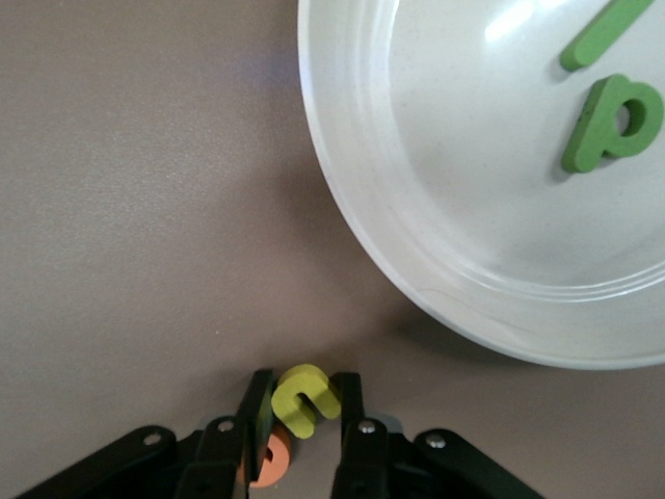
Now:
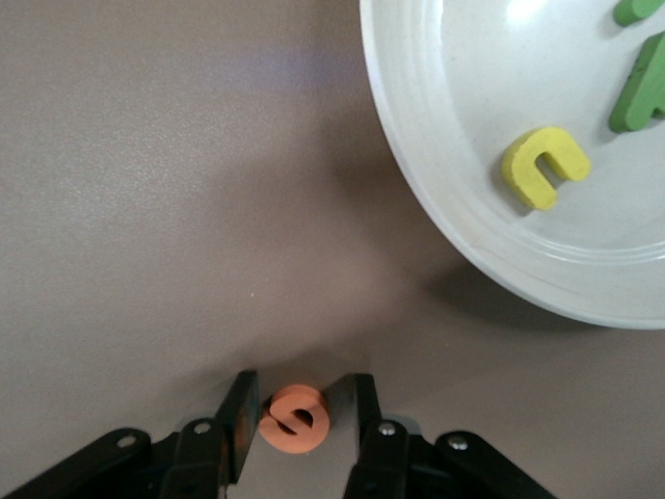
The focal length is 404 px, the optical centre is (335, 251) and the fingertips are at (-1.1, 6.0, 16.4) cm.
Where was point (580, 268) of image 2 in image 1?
[538, 306]
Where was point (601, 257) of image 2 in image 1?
[560, 294]
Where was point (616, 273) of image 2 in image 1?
[575, 311]
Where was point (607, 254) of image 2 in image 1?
[566, 291]
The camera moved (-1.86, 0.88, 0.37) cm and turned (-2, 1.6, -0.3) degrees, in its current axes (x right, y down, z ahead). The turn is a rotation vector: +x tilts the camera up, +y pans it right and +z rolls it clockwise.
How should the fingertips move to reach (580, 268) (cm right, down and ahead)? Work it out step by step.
In image 1: (538, 306)
Lens distortion: small
Corrected for the turn = (538, 306) rotated by (2, -1.6, 0.3) degrees = (523, 292)
Shift in x = 523 - 580 = -57 px
Pixels from centre = 523 - 335 = 188 px
Depth = (focal length * move right - pixels from centre * move ahead) / shift = (404 * (-1.86) - 188 * 0.37) / (-57) = (-751.44 - 69.56) / (-57) = -821 / (-57) = 14.4 cm
Right of the camera = (x - centre x) * depth / focal length = (580 - 335) * 14.4 / 404 = 8.7 cm
Down from the camera = (y - centre y) * depth / focal length = (268 - 251) * 14.4 / 404 = 0.6 cm
From the fingertips = (right, down, depth) - fingertips = (8.7, 0.6, 14.4) - (-1.1, 6.0, 16.4) = (9.8, -5.4, -2.0) cm
Between the fingers? no
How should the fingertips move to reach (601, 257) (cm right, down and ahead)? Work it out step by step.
In image 1: (560, 294)
Lens distortion: small
Corrected for the turn = (560, 294) rotated by (2, -1.6, 0.3) degrees = (545, 280)
Shift in x = 545 - 601 = -56 px
Pixels from centre = 545 - 335 = 210 px
Depth = (focal length * move right - pixels from centre * move ahead) / shift = (404 * (-1.86) - 210 * 0.37) / (-56) = (-751.44 - 77.7) / (-56) = -829.14 / (-56) = 14.8 cm
Right of the camera ~ 9.9 cm
Down from the camera ~ 0.2 cm
From the fingertips = (right, down, depth) - fingertips = (9.9, 0.2, 14.8) - (-1.1, 6.0, 16.4) = (11.0, -5.8, -1.6) cm
Between the fingers? no
